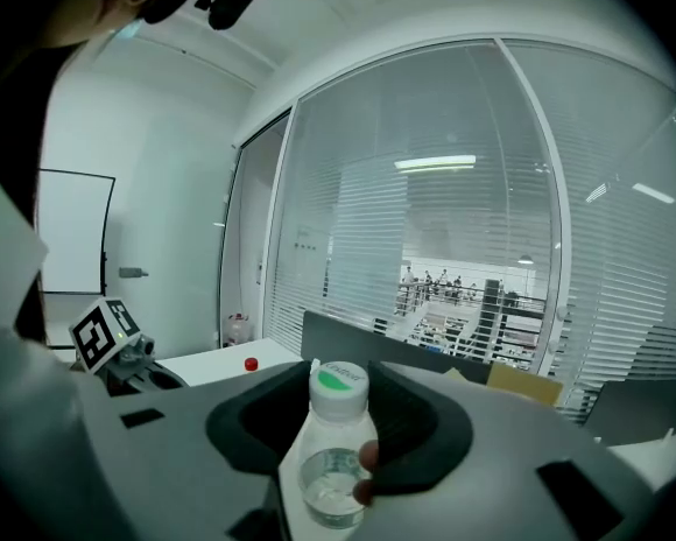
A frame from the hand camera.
**depth from camera for point (336, 269)
Roughly is fine.**
761 mm.

**the depth at point (403, 203)? Roughly is fine.**
592 mm.

**How far are point (208, 236) and point (291, 118) from each other? Roughly is fine.**
1252 mm.

**Taking 800 mm as the threshold, is point (208, 236) beyond it from the camera?**
Yes.

**What's the distance from my viewpoint to point (372, 136)? Roughly is fine.**
653 mm.

